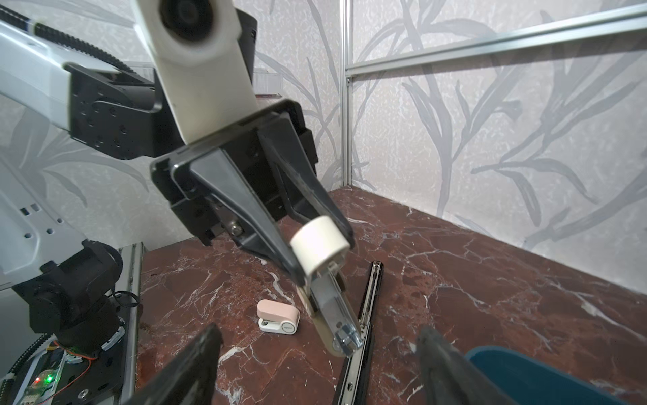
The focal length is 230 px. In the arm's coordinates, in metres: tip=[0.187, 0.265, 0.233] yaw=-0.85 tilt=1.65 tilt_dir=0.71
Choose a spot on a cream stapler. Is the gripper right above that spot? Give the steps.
Cream stapler: pixel (320, 245)
Spot straight below the gripper: below the image
Offset right in the image ≈ 0.005 m
Offset up in the image ≈ 0.010 m
Image right, in the arm's axes = (cos(yaw), sin(yaw)) = (cos(-0.85), sin(-0.85)) = (0.660, -0.751)
Image up, in the arm's axes = (-sin(yaw), cos(yaw)) = (0.751, 0.660)
Move = offset right × image right + offset up × image up = 0.005 × (0.660, -0.751) + 0.010 × (0.751, 0.660) = (0.011, 0.003) m
Target = tip + move = (0.187, 0.265) + (0.011, 0.003) = (0.198, 0.268) m
Length of the move = √(0.011² + 0.003²) = 0.011 m
Lined up (within 0.02 m)? 0.011 < 0.02, so yes
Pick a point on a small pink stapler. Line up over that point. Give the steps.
Small pink stapler: pixel (278, 316)
Spot straight below the gripper: below the image
Offset right in the image ≈ -0.065 m
Offset up in the image ≈ 0.191 m
Image right, in the arm's axes = (cos(yaw), sin(yaw)) = (cos(-0.85), sin(-0.85)) = (0.660, -0.751)
Image up, in the arm's axes = (-sin(yaw), cos(yaw)) = (0.751, 0.660)
Move = offset right × image right + offset up × image up = -0.065 × (0.660, -0.751) + 0.191 × (0.751, 0.660) = (0.101, 0.175) m
Target = tip + move = (0.187, 0.265) + (0.101, 0.175) = (0.288, 0.440) m
Length of the move = √(0.101² + 0.175²) = 0.202 m
Already lined up (within 0.02 m)? 0.202 ≥ 0.02, so no
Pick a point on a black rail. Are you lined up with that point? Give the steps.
Black rail: pixel (367, 308)
Spot straight below the gripper: below the image
Offset right in the image ≈ 0.073 m
Offset up in the image ≈ 0.202 m
Image right, in the arm's axes = (cos(yaw), sin(yaw)) = (cos(-0.85), sin(-0.85)) = (0.660, -0.751)
Image up, in the arm's axes = (-sin(yaw), cos(yaw)) = (0.751, 0.660)
Move = offset right × image right + offset up × image up = 0.073 × (0.660, -0.751) + 0.202 × (0.751, 0.660) = (0.200, 0.078) m
Target = tip + move = (0.187, 0.265) + (0.200, 0.078) = (0.387, 0.343) m
Length of the move = √(0.200² + 0.078²) = 0.215 m
Lined up (within 0.02 m)? 0.215 ≥ 0.02, so no
